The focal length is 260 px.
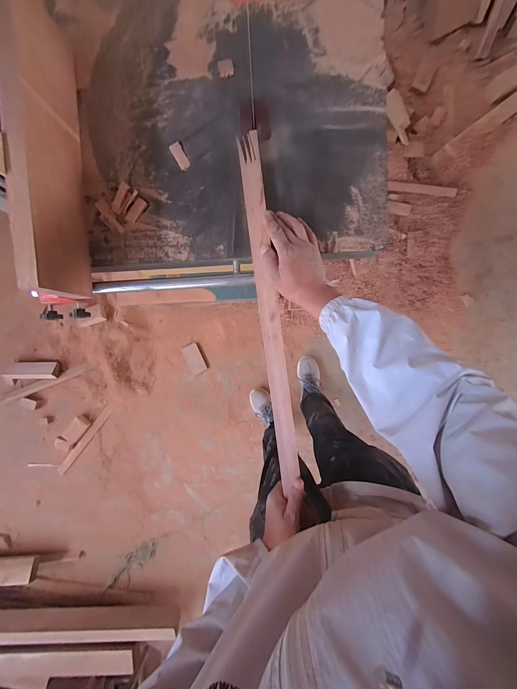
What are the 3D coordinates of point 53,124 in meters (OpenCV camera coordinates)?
(-0.325, -0.348, 0.411)

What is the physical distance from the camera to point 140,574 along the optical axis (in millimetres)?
1262

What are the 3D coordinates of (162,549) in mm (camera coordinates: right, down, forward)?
(-476, 1019, 1290)

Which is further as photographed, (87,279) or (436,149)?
(436,149)

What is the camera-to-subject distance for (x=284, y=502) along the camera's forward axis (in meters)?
0.448

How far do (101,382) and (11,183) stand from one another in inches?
43.35

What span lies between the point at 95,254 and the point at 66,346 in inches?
41.72

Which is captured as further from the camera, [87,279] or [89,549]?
[89,549]

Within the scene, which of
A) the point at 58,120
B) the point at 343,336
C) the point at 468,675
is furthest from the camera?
the point at 58,120

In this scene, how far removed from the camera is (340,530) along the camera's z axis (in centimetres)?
33.9

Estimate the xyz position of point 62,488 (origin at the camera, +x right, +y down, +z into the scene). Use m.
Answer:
(-0.950, 0.698, 1.260)

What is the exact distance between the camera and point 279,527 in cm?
42.7

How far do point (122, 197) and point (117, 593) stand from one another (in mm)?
1705

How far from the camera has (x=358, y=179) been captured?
1.497ft

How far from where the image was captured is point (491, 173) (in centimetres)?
123.4

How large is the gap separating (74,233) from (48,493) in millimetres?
1412

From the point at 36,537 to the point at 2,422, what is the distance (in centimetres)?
57.6

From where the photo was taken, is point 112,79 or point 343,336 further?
point 112,79

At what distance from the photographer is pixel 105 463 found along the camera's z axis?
1298mm

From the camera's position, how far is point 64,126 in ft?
1.418

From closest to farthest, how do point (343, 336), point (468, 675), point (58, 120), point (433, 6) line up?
point (468, 675), point (343, 336), point (58, 120), point (433, 6)

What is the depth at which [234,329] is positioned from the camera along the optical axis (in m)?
1.321

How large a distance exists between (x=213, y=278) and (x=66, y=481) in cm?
138.8
